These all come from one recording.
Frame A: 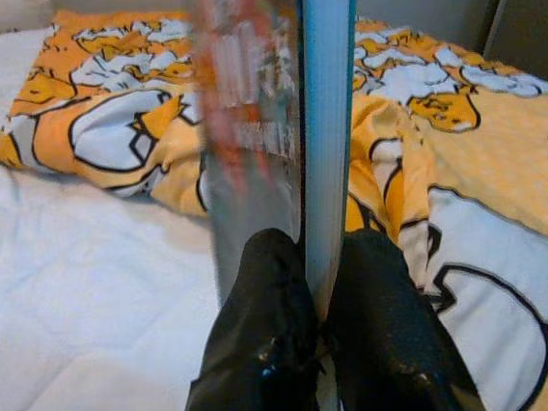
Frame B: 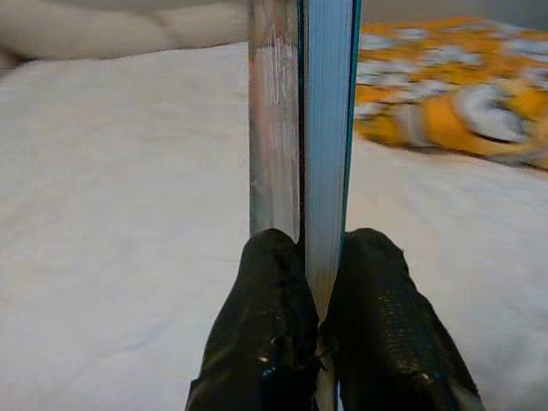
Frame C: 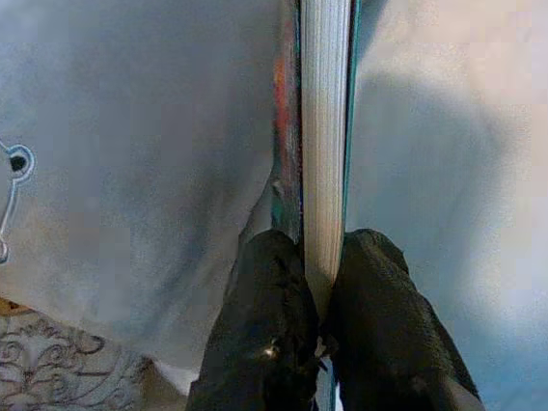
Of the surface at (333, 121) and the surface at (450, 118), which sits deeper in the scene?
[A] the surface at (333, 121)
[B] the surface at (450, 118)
[B]

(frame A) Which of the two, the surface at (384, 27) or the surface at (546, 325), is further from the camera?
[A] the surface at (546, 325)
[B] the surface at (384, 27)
[B]

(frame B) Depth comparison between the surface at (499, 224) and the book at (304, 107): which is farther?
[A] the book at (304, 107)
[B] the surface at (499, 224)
[B]

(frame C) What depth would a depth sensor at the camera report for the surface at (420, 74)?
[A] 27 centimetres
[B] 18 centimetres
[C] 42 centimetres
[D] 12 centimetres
[A]

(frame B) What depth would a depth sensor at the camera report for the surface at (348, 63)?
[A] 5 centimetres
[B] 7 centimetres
[B]

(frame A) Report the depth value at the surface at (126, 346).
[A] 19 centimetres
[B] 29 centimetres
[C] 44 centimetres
[B]

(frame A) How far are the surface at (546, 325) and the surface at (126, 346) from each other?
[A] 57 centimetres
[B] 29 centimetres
[B]

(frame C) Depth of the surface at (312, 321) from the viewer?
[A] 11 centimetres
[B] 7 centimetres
[B]

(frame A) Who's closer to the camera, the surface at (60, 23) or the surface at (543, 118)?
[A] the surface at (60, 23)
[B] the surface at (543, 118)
[B]

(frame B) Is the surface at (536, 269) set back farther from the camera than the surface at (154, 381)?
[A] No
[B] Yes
[B]

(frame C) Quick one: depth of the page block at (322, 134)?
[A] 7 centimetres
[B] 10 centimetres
[A]

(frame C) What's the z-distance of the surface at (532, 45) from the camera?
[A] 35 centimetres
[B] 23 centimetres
[B]

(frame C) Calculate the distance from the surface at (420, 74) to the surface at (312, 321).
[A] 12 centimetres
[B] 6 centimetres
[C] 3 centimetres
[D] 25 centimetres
[D]

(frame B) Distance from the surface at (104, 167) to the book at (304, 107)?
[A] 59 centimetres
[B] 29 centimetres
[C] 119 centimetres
[A]

